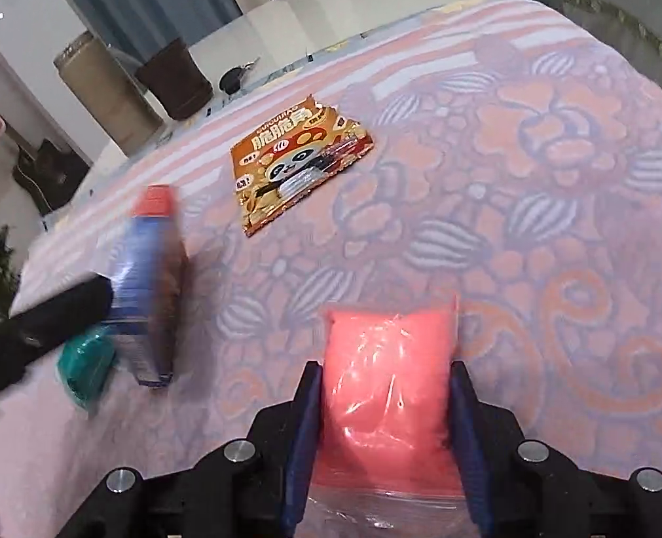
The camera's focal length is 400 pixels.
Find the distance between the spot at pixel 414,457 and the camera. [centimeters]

10.0 cm.

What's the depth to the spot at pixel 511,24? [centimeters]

23.7 cm.

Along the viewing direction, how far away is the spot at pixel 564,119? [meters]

0.162 m.

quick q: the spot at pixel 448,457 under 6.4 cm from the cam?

No.

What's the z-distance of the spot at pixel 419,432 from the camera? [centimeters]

10.1 cm.

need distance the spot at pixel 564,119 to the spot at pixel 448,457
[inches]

6.3 in.

